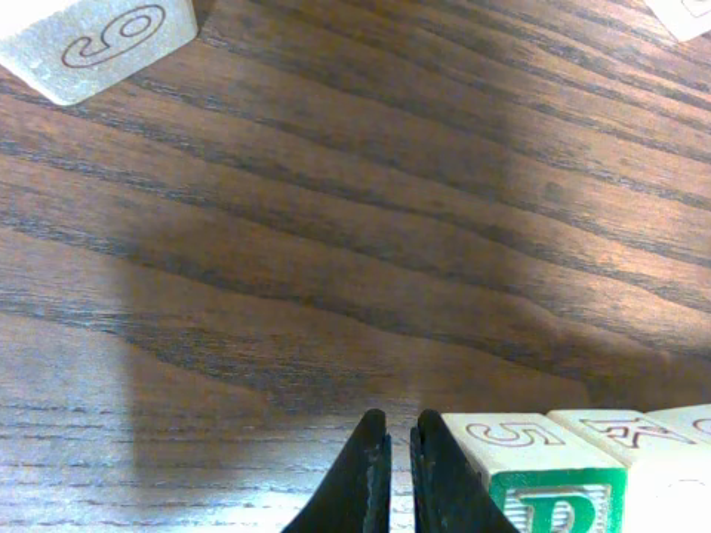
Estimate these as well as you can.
(1) Pixel (9, 199) further away than pixel (682, 58)? Answer yes or no.
Solution: no
(2) For this image, is pixel (132, 209) less than 0.04 m away from the camera? Answer yes or no.
Solution: no
(3) Determine the distance from pixel (9, 199) to pixel (294, 324). Answer in meters. No need to be exact.
Solution: 0.06 m
